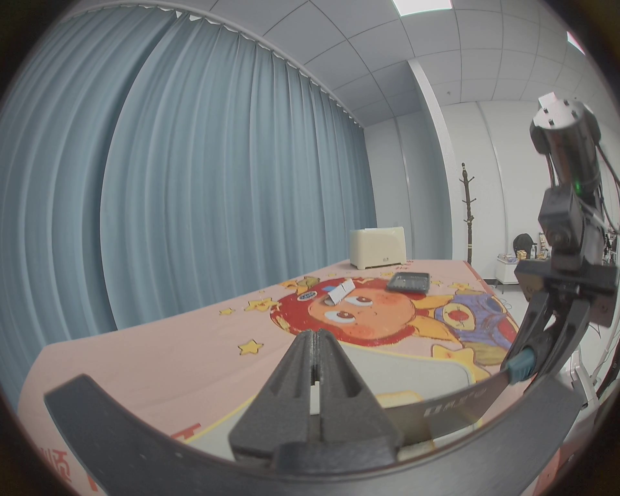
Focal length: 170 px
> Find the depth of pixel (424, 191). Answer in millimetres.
2312 millimetres
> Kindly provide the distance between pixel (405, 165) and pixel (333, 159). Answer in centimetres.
150.2 centimetres
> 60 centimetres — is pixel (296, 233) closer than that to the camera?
no
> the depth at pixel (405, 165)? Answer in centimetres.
244.0 centimetres
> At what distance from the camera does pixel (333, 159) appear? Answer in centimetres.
182.4 centimetres
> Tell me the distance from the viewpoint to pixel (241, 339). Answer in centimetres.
23.3 centimetres
